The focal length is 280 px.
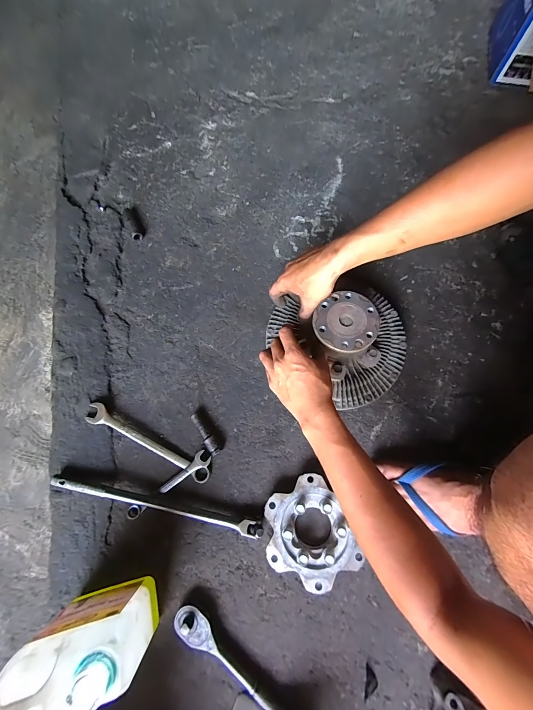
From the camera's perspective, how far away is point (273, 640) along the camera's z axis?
424mm

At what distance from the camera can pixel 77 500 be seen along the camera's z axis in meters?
0.47

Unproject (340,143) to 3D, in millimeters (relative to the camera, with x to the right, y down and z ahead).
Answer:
(178, -512, 682)

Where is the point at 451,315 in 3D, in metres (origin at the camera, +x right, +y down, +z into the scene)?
(0.362, -0.078, 0.553)

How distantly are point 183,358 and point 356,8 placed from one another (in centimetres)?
109.0

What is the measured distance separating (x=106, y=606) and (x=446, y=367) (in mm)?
644

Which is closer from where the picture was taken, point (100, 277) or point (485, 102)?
point (100, 277)

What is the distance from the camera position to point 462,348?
533 millimetres

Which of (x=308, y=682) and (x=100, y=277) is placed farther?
(x=100, y=277)

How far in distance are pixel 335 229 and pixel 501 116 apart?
0.51 m

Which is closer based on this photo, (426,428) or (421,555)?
(421,555)

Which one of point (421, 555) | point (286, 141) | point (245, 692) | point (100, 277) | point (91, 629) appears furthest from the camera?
point (286, 141)

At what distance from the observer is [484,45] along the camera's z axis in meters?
0.75

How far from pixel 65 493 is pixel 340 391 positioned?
48.9cm

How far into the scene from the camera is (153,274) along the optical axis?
1.983ft

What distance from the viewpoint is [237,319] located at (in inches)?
22.35

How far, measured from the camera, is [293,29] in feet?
2.58

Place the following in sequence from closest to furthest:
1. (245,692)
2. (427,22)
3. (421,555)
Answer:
(421,555)
(245,692)
(427,22)

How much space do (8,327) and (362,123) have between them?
3.161 ft

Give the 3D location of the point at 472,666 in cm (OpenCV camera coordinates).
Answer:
(15.4, 23.2, 21.1)

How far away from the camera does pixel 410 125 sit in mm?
687

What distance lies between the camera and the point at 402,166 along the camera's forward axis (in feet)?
2.15

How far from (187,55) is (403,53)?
0.57 m
